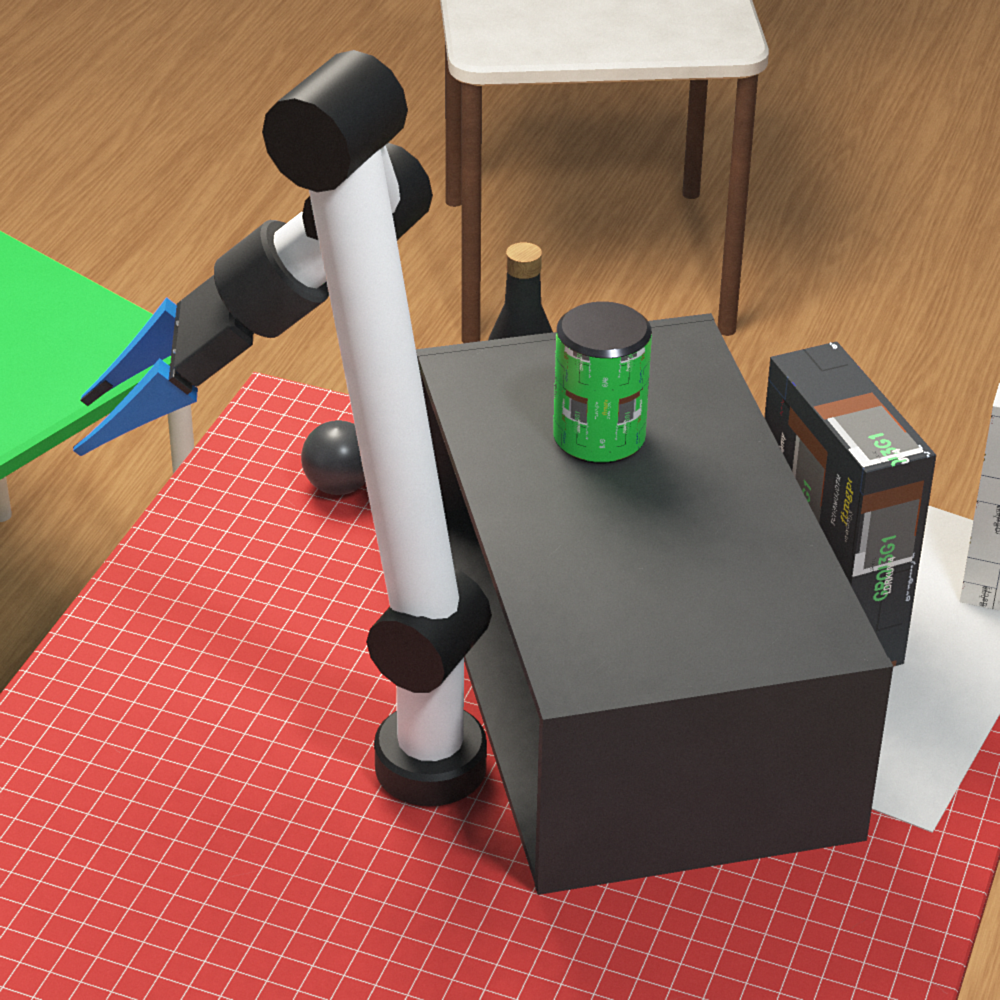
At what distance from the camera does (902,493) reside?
1.90 meters

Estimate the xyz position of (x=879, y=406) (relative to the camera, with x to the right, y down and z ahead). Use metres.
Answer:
(0.300, -0.074, 1.940)

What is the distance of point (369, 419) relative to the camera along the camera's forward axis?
1.71 m

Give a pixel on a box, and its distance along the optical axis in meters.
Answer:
(856,478), 1.893 meters

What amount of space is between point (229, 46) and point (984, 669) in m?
2.60

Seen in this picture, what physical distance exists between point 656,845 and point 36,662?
550 millimetres

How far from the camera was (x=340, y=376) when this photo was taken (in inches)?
139.28

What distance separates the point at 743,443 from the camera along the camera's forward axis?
1967 mm

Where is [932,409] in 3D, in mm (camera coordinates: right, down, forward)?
(615, -129, 3492)

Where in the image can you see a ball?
(333, 458)

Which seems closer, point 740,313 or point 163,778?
point 163,778

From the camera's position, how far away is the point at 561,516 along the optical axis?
189.3cm

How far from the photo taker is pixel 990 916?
108.38 inches

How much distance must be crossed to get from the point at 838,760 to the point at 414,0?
2871mm

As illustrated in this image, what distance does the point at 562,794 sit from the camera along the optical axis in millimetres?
1769

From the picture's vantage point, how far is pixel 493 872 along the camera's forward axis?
1848mm

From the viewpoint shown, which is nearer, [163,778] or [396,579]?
[396,579]

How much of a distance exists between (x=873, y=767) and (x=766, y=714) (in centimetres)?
11.5

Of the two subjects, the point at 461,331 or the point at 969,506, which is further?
the point at 461,331
